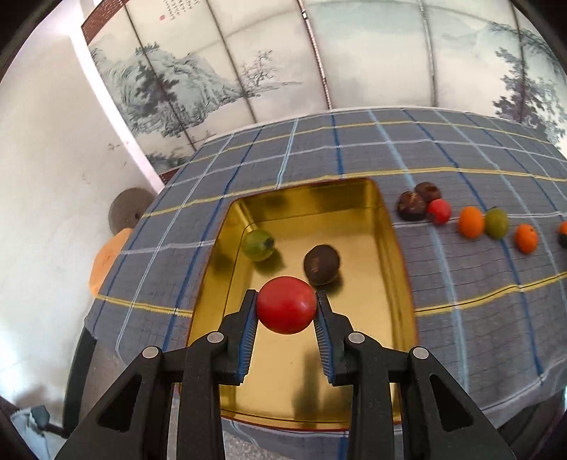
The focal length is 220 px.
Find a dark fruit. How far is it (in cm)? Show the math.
Pixel: (321, 262)
Opposite edges: (315, 246), (329, 282)
Apparent size = sqrt((329 - 315)^2 + (282 - 246)^2) = 39 px
Real size: about 3.6 cm
Distance from the camera = focal length * real size / apparent size = 220 * 3.6 / 39 = 20.3 cm
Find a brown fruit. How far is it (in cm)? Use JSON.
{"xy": [428, 190], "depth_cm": 22.4}
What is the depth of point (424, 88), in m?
0.62
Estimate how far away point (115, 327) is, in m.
0.24
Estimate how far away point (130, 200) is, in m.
1.30
